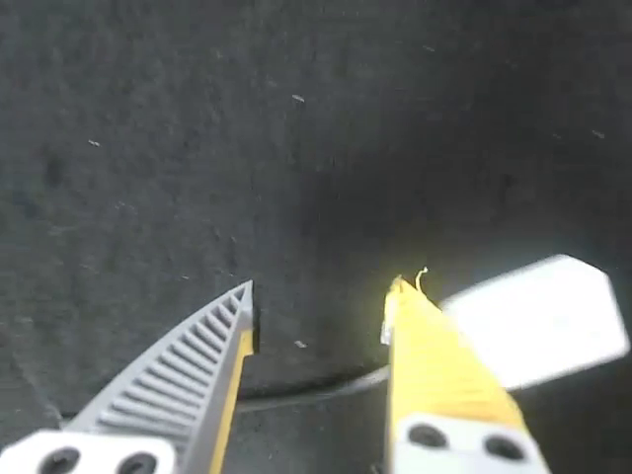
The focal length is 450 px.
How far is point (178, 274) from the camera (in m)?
0.159
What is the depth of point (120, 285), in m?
0.159
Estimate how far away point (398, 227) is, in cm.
15.7
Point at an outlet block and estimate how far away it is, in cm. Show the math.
Position in the image: (538, 321)
Endpoints: (518, 268), (555, 378)
Apparent size = √((555 - 518)² + (378 - 268)²) = 116 px
True size ≈ 4.2 cm
Depth = focal length × true size / apparent size = 450 × 4.2 / 116 = 16.3 cm
